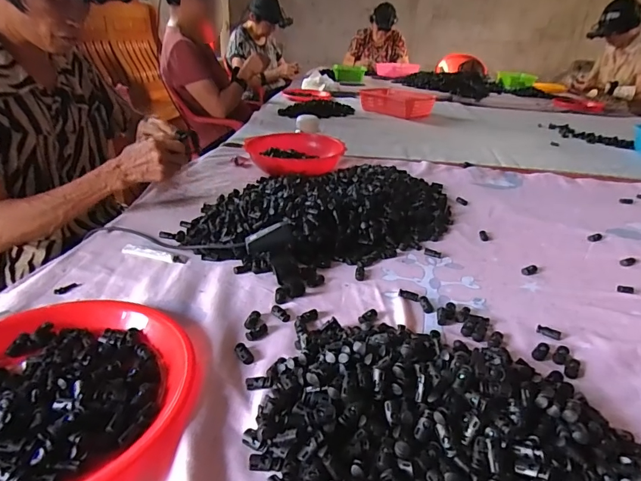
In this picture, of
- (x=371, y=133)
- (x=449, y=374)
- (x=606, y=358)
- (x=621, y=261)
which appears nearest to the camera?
(x=449, y=374)

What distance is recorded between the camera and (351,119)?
4.740 ft

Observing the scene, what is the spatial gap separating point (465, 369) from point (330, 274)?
263 millimetres

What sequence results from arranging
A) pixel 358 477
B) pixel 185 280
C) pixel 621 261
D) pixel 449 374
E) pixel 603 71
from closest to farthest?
1. pixel 358 477
2. pixel 449 374
3. pixel 185 280
4. pixel 621 261
5. pixel 603 71

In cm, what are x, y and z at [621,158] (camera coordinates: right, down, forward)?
(86.0, -23.4, 120.3)

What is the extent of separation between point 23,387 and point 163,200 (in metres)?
0.490

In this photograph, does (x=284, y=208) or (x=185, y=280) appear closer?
(x=185, y=280)

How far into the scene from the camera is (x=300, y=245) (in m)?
0.660

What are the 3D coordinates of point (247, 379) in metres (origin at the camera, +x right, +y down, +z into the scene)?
(-0.074, 0.141, 0.428)

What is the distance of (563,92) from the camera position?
85.17 inches

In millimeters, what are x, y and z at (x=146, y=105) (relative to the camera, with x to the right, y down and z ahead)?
(-1031, -802, 2490)

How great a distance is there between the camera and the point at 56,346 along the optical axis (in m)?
0.446

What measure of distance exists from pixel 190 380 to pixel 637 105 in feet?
7.513

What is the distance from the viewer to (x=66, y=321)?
483 millimetres

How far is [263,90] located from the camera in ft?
7.161

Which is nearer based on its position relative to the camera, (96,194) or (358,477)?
(358,477)

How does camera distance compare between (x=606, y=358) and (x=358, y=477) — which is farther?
(x=606, y=358)

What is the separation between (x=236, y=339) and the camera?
48.4 centimetres

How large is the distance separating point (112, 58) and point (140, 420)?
2.339 metres

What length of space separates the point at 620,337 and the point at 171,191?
30.80 inches

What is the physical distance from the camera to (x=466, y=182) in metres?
0.988

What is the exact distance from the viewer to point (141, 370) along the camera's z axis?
42.5 centimetres

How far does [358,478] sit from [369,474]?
0.58 inches
